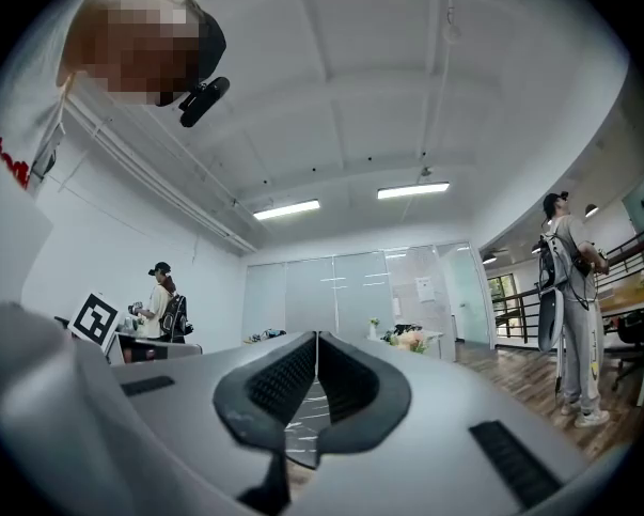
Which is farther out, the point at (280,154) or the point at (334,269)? My answer is the point at (334,269).
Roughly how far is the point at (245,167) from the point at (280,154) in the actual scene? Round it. Looks like 77 cm.
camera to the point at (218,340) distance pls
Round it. 279 cm.
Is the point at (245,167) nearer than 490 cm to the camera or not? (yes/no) yes
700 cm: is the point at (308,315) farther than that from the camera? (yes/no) no
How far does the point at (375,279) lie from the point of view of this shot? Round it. The camera is 308 cm from the point at (375,279).
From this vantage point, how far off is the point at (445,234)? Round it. Close to 297 cm.
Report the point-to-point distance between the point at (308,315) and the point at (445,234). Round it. Estimated: 342 cm.
